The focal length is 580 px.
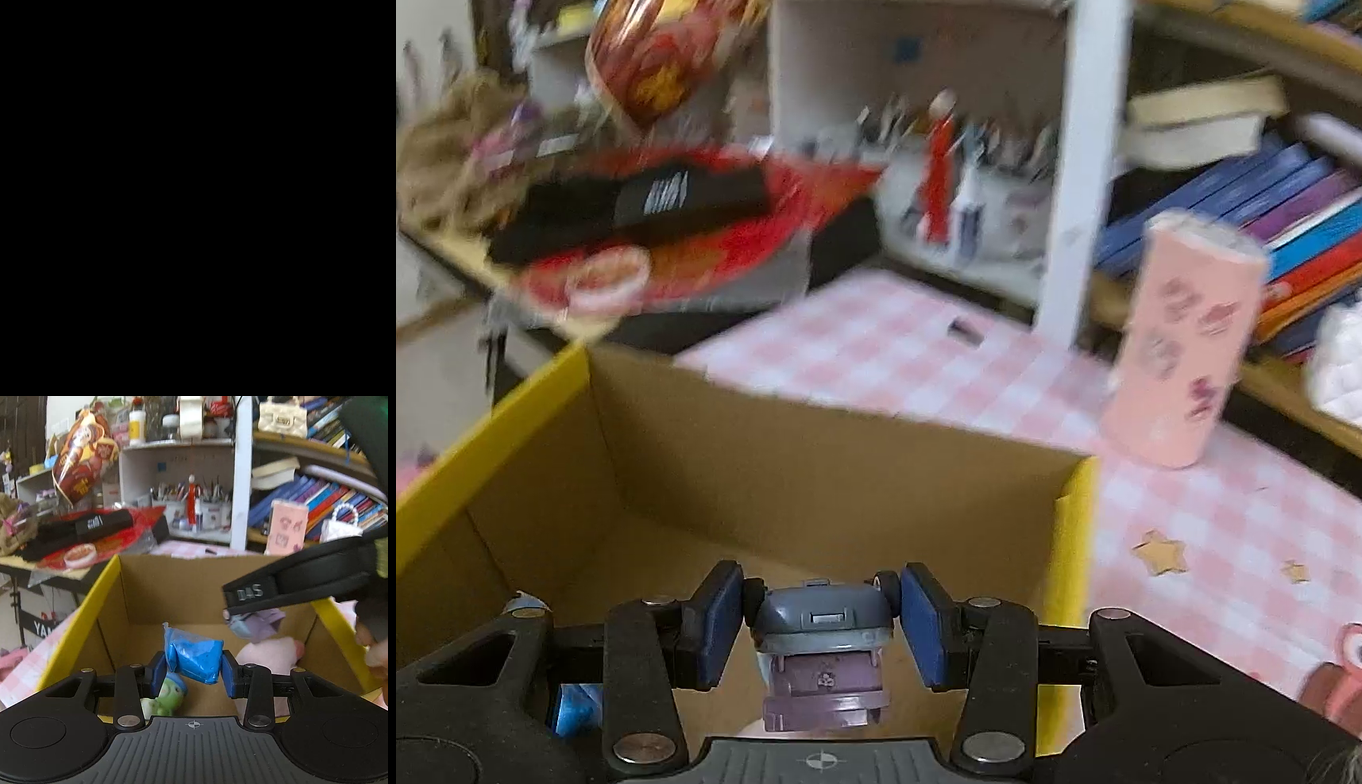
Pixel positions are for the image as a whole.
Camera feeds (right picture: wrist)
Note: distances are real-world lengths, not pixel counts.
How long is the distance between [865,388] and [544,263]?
400 mm

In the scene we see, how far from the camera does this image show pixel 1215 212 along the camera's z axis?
18.00 inches

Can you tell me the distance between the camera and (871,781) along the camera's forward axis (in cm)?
5.0

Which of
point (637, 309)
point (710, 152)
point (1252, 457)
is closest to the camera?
point (1252, 457)

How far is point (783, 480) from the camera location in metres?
0.263

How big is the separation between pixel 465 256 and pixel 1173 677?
0.859 m

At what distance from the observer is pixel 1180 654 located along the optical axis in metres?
0.073

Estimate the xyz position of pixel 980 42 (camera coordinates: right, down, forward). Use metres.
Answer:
(0.151, -0.486, 0.715)

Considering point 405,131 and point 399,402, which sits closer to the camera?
point 405,131

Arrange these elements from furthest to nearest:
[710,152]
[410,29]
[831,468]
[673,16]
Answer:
[410,29] > [710,152] > [673,16] > [831,468]

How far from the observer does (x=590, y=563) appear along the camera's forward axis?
0.953 ft

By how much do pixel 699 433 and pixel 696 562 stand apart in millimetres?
82

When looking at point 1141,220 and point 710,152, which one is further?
point 710,152

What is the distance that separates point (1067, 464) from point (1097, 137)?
32.6 cm

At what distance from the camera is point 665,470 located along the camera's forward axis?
28.7cm

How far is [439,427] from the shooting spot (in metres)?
1.461

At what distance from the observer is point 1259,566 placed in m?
0.317

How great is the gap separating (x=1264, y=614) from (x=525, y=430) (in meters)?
0.415

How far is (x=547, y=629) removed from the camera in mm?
75

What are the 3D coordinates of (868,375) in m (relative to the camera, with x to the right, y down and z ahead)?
(-0.008, -0.013, 0.462)

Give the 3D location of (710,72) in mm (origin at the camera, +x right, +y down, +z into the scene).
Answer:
(-205, -414, 662)

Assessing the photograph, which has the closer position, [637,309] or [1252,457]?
[1252,457]

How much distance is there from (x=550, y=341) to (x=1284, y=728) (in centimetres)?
59.0
